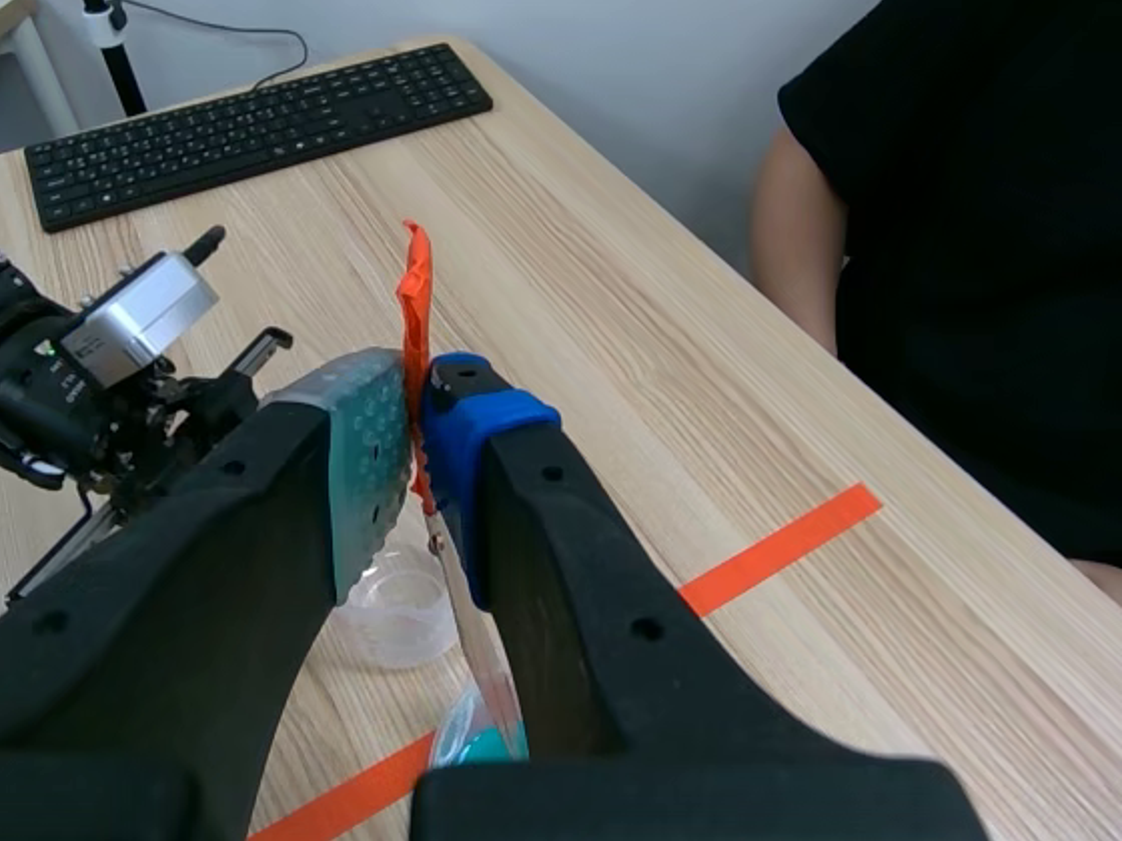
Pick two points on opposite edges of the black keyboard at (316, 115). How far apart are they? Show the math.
Physical span ≈ 41.7 cm
Endpoints: (33, 192), (472, 74)
Span in the image = sqrt((472 - 33)^2 + (192 - 74)^2) = 455 px
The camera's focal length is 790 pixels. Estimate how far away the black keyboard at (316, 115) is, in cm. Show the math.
Distance from the camera = focal length * physical span / span in the image = 790 * 41.7 / 455 = 72.4 cm
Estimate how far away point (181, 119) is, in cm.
72.9
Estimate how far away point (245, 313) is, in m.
0.591
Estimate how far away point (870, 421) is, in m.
0.526
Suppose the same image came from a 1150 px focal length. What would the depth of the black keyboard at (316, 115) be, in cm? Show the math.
Distance from the camera = focal length * physical span / span in the image = 1150 * 41.7 / 455 = 105.4 cm
